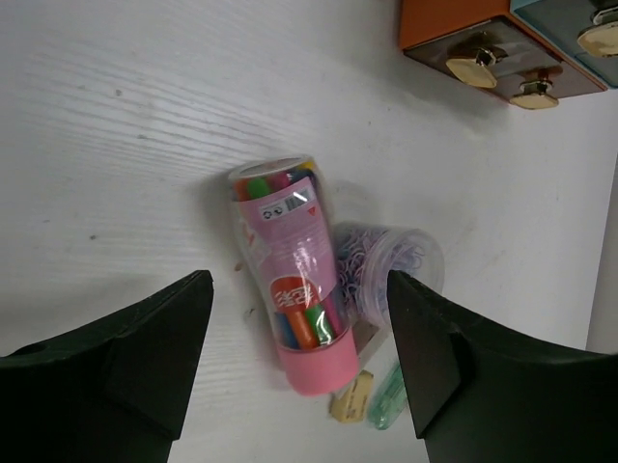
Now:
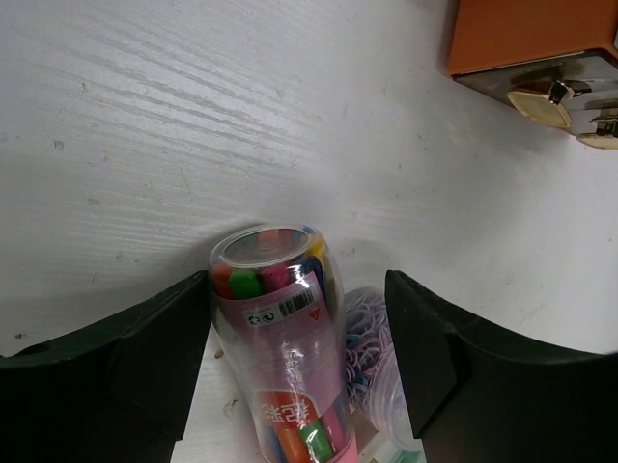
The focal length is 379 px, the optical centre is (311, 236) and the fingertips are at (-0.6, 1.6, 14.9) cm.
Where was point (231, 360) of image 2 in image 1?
[249, 261]
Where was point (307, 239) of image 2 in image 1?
[301, 158]
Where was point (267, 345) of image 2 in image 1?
[278, 235]
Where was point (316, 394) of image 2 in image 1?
[317, 280]
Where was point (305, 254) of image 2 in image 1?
[301, 165]
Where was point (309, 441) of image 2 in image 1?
[316, 322]
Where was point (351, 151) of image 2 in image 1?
[330, 109]
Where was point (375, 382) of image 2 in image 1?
[363, 278]
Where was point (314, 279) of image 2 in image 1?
[309, 182]
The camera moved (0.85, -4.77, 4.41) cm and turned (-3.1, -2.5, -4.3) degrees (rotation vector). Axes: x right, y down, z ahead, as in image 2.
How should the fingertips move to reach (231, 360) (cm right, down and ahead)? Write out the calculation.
Same point in image 1: (249, 261)
Lens distortion: small
Corrected for the turn = (249, 261) rotated by (3.1, 2.5, 4.3) degrees = (265, 236)
Parallax in y = 236 - 360 = -124 px
Pixels from centre = 236 - 236 = 0 px
Depth = (focal length × move down - pixels from centre × move ahead) / parallax = (379 × (-4.77) - 0 × 4.41) / (-124) = (-1807.83 - 0) / (-124) = -1807.83 / (-124) = 14.6 cm
Right of the camera = (x - centre x) × depth / focal length = (231 - 311) × 14.6 / 379 = -3.1 cm
Down from the camera = (y - centre y) × depth / focal length = (360 - 236) × 14.6 / 379 = 4.8 cm
From the fingertips = (right, down, depth) - fingertips = (-3.1, 4.8, 14.6) - (-0.6, 1.6, 14.9) = (-2.5, 3.2, -0.3) cm
Would the fingertips close on that exact spot? maybe
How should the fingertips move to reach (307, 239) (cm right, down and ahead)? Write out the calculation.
Same point in image 1: (301, 158)
Lens distortion: small
Corrected for the turn = (301, 158) rotated by (3.1, 2.5, 4.3) degrees = (324, 136)
Parallax in y = 136 - 239 = -103 px
Pixels from centre = 136 - 236 = -100 px
Depth = (focal length × move down - pixels from centre × move ahead) / parallax = (379 × (-4.77) - (-100) × 4.41) / (-103) = (-1807.83 - (-441)) / (-103) = -1366.83 / (-103) = 13.3 cm
Right of the camera = (x - centre x) × depth / focal length = (307 - 311) × 13.3 / 379 = -0.1 cm
Down from the camera = (y - centre y) × depth / focal length = (239 - 236) × 13.3 / 379 = 0.1 cm
From the fingertips = (right, down, depth) - fingertips = (-0.1, 0.1, 13.3) - (-0.6, 1.6, 14.9) = (0.5, -1.5, -1.6) cm
Would the fingertips close on that exact spot? no
